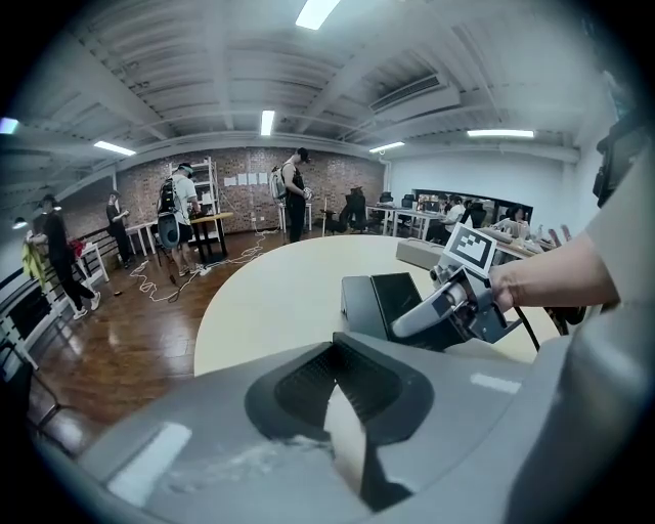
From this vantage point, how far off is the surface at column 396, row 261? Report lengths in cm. Looks like 54.0 cm.
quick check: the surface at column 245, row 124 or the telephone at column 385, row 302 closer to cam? It looks like the telephone at column 385, row 302 is nearer.
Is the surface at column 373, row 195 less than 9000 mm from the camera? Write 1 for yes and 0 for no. 1
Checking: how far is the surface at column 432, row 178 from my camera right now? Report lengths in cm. Around 386.1 cm.
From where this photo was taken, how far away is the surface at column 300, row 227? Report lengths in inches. 94.9 in, roughly.
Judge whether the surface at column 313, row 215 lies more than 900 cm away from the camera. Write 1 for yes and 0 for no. 0
